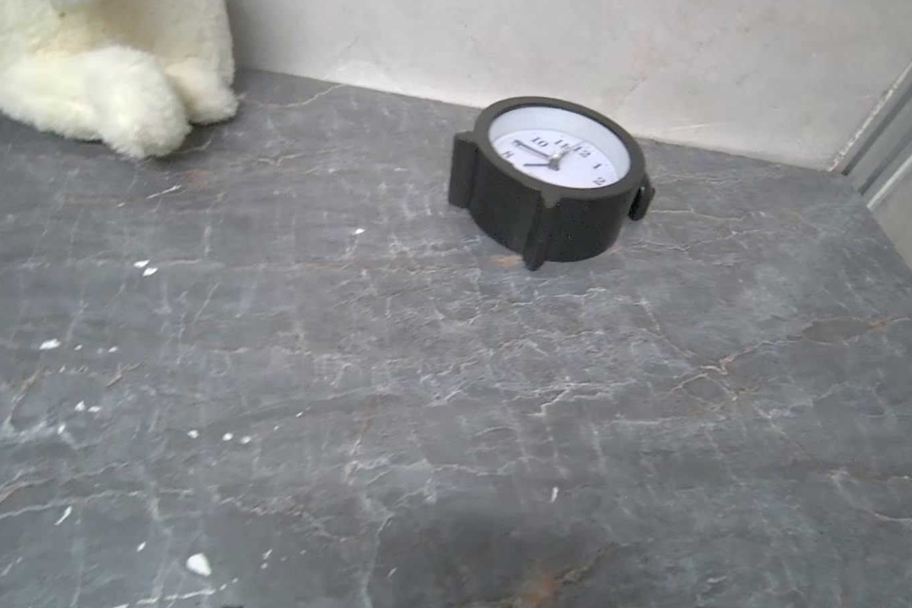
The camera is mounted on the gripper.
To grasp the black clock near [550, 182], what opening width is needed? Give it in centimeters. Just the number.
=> 10.4
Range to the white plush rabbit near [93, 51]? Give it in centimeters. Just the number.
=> 24.5
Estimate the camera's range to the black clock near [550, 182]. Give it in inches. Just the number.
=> 10.2
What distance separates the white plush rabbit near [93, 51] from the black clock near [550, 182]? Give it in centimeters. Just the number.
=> 25.8
